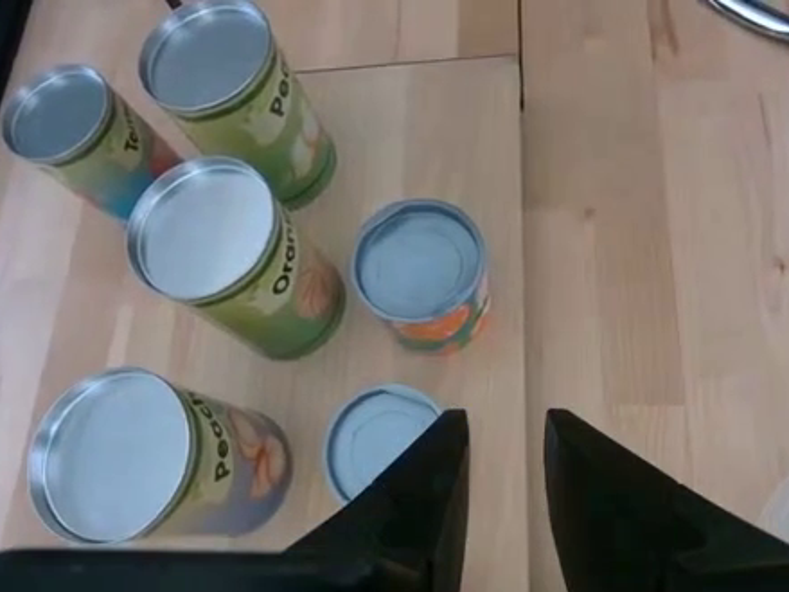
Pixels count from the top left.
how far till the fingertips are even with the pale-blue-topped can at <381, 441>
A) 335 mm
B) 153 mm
B)

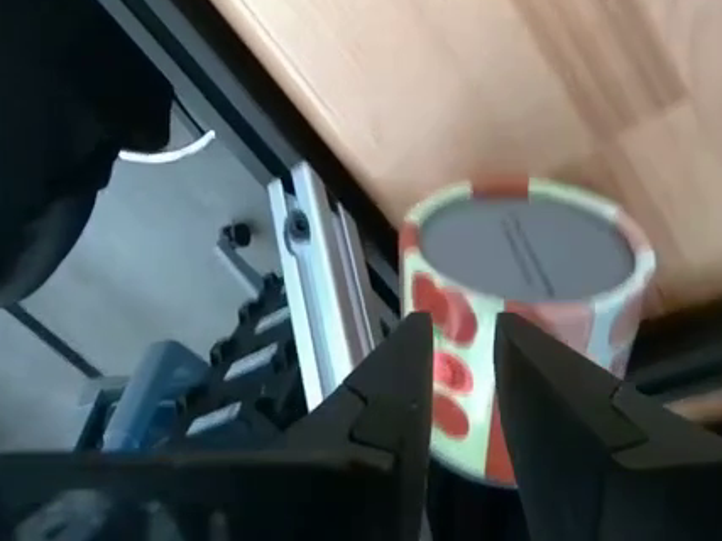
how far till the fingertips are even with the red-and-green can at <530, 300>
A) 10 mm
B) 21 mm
A)

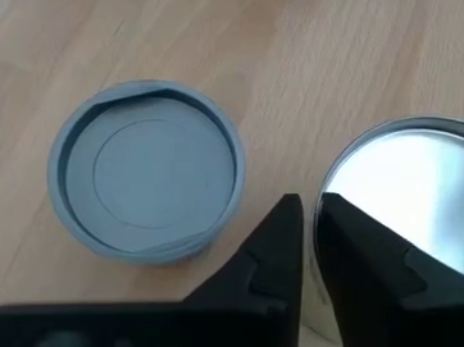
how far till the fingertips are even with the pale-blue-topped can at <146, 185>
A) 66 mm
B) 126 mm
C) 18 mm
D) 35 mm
D)

